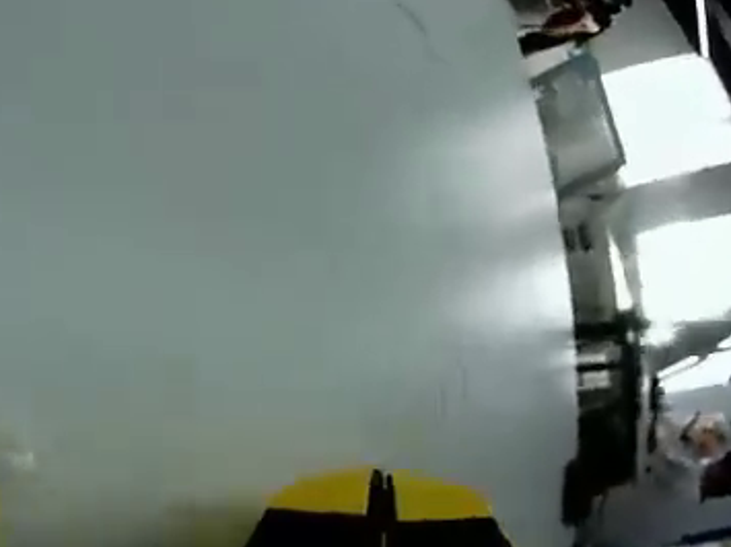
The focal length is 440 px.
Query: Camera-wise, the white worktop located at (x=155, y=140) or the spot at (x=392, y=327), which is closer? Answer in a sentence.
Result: The white worktop located at (x=155, y=140) and the spot at (x=392, y=327) differ in depth, and the closer of them is the white worktop located at (x=155, y=140).
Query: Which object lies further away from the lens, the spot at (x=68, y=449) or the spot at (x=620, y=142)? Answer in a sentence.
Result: Of the two, the spot at (x=68, y=449) and the spot at (x=620, y=142), the farther is the spot at (x=620, y=142).
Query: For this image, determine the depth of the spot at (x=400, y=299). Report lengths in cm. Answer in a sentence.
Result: As far as I can tell, the spot at (x=400, y=299) is 24.7 centimeters from the camera.
